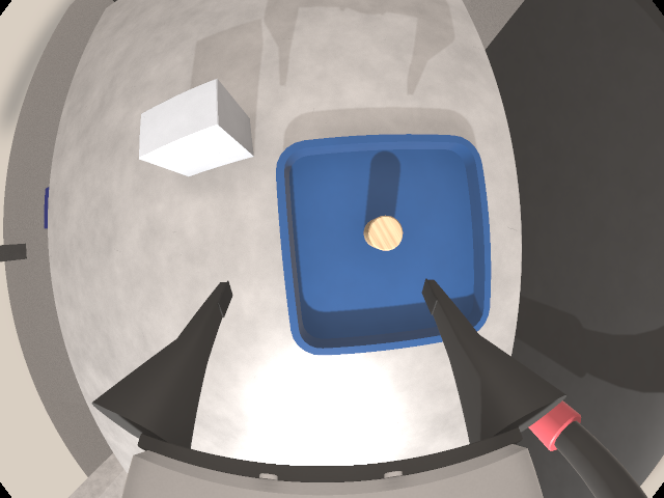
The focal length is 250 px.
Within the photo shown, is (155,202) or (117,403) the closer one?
(117,403)

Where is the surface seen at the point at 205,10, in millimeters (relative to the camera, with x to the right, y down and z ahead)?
(-195, -369, 230)

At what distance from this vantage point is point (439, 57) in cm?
22.7

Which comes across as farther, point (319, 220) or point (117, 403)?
point (319, 220)

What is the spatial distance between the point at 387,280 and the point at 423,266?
0.040 metres

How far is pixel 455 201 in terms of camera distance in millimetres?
235

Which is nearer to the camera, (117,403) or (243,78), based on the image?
(117,403)

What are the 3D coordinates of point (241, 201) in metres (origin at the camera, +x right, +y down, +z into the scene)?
(-0.093, -0.049, 0.245)

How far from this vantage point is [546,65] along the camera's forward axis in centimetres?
35.2

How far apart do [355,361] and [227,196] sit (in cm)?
22.1

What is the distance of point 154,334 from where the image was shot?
0.851 ft

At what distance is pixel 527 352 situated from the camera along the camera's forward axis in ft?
1.836

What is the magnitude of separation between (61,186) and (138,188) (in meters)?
0.243

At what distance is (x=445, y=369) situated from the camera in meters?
0.249

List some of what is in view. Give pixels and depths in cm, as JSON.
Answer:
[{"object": "box", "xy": [196, 131], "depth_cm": 15.8}, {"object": "cylinder", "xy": [383, 232], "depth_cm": 19.7}, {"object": "tray", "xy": [362, 278], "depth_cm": 24.3}]

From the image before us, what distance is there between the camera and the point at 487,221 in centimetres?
21.3

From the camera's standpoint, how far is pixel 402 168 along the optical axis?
0.235 metres

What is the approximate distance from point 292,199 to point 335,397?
0.223 m
